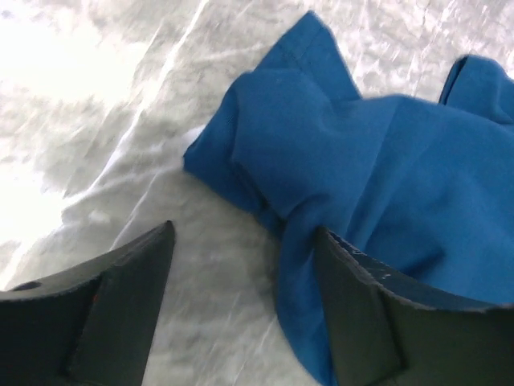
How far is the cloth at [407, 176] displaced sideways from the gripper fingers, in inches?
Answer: 3.4 inches to the right.
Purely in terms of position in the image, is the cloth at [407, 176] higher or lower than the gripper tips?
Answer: Higher.
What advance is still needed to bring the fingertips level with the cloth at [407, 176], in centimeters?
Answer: 3.4 centimeters.
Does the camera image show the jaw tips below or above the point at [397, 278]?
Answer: Above.
